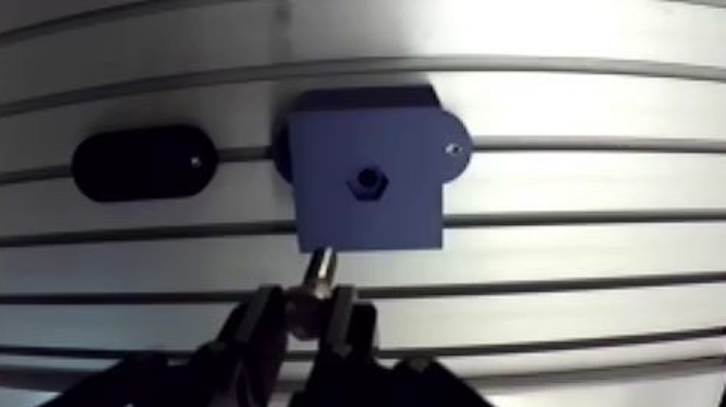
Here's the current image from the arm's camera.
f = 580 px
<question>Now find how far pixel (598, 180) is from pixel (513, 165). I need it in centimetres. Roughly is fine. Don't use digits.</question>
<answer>Six centimetres.</answer>
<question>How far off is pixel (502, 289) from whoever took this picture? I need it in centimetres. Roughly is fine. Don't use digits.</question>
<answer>Thirty-nine centimetres.</answer>
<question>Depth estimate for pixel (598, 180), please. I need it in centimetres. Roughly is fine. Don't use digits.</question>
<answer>Thirty-five centimetres.</answer>
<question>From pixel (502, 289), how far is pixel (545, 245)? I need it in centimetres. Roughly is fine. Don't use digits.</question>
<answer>Four centimetres.</answer>
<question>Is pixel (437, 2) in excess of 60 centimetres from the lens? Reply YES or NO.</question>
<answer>NO.</answer>
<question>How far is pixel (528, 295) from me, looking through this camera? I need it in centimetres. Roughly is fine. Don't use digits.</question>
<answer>Thirty-eight centimetres.</answer>
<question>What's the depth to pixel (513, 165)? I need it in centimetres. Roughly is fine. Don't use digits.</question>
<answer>Thirty-five centimetres.</answer>
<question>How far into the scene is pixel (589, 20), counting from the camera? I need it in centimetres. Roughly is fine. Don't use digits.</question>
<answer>Thirty-two centimetres.</answer>
